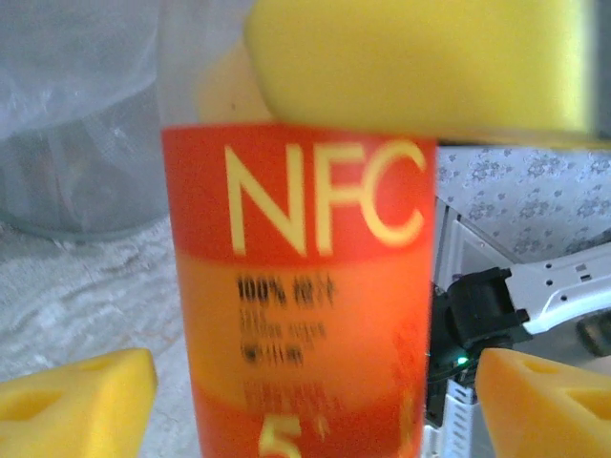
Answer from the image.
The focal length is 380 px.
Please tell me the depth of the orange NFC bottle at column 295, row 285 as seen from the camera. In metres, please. The orange NFC bottle at column 295, row 285 sits about 0.065 m away.
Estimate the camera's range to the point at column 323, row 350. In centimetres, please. 7.0 cm from the camera.
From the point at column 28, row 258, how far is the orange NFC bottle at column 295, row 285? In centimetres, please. About 36.0 cm.
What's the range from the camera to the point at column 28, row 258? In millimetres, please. The point at column 28, row 258 sits about 327 mm away.
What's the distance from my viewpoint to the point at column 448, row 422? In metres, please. It's about 0.451 m away.
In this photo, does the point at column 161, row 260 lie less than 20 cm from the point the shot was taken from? No
